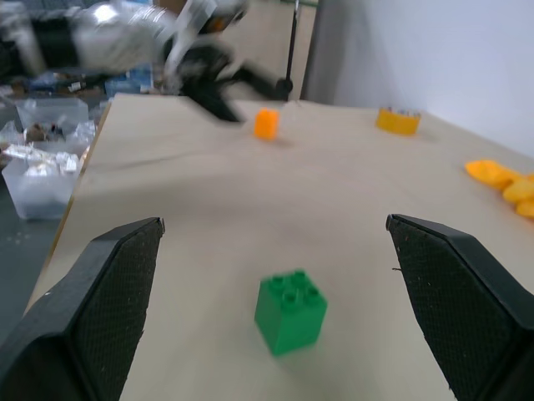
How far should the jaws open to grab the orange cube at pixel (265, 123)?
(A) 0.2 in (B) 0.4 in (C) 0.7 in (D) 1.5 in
D
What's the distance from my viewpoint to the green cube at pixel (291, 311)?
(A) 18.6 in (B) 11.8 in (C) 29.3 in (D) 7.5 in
D
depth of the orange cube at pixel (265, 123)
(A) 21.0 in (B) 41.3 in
A
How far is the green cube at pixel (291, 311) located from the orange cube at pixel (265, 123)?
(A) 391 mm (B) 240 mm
A
